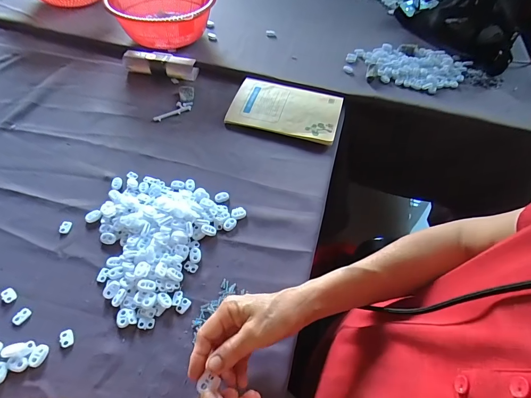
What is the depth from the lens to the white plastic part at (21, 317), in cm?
38.4
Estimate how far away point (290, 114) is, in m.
0.619
